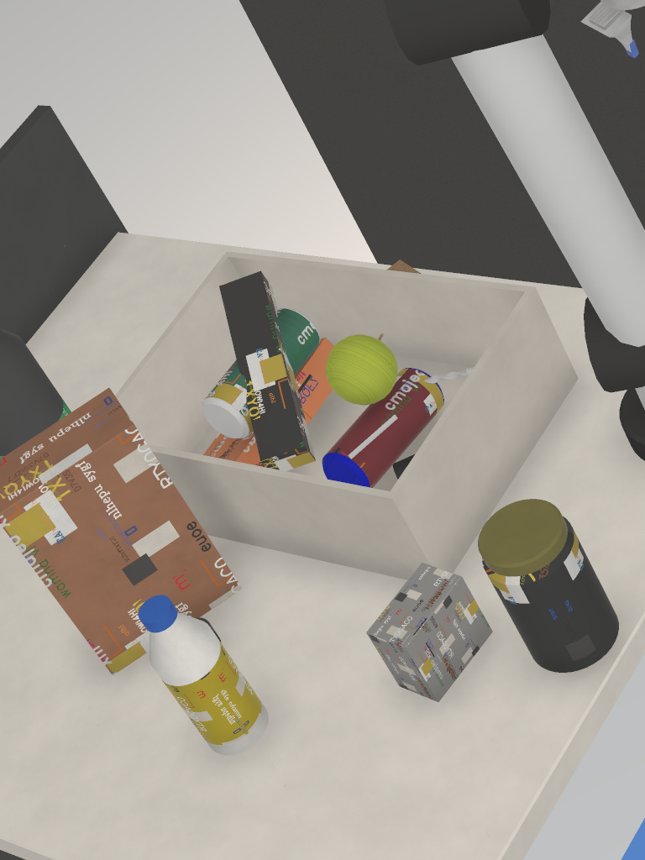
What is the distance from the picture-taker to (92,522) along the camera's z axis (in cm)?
199.7

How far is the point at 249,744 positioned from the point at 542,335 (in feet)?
1.502

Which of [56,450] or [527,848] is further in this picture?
[56,450]

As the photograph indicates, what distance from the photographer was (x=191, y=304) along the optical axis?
224.4cm

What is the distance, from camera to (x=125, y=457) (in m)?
1.976

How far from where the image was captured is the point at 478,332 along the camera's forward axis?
213.6 centimetres

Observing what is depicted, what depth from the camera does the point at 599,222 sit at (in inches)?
70.21

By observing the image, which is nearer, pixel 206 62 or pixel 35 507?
pixel 35 507

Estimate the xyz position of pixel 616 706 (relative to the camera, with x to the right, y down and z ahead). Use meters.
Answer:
(0.370, 0.348, 2.839)

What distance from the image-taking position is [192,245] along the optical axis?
253.6 cm

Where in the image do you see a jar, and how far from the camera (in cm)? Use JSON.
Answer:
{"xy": [547, 585], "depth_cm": 179.2}

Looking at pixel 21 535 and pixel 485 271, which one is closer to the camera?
pixel 21 535

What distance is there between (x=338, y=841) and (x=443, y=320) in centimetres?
54.7

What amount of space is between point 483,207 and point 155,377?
71.9 cm

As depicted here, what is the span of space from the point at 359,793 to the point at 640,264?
1.618ft

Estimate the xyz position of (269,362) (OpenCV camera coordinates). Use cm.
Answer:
(-5.0, -6.3, 211.5)

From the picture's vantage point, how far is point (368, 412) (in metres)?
2.095

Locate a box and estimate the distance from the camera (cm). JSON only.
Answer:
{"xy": [430, 631], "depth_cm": 187.5}

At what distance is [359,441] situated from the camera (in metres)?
2.068
